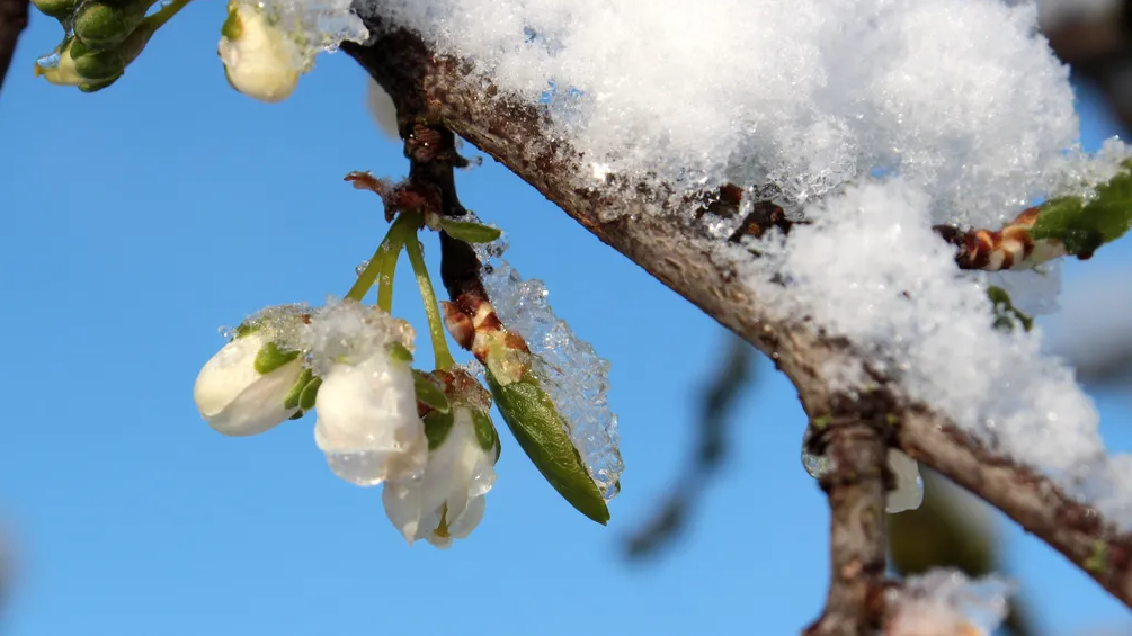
Determine whether the green leaf at column 549, row 445 is positioned at a distance of less than 7.6 cm from the camera. Write 1 for yes and 0 for no. 0
Determine whether the white blossom at column 445, row 485 is positioned at a distance of less than 6 cm from the camera. Write 1 for yes and 0 for no. 0
Determine whether the white flower cluster at column 356, row 409 is positioned at a distance of less than 30 cm from the camera. Write 1 for yes and 0 for no. 1
Determine whether the spot at pixel column 765, row 159 is positioned at a distance of less than 26 cm from the camera. Write 1 for yes and 0 for no. 1
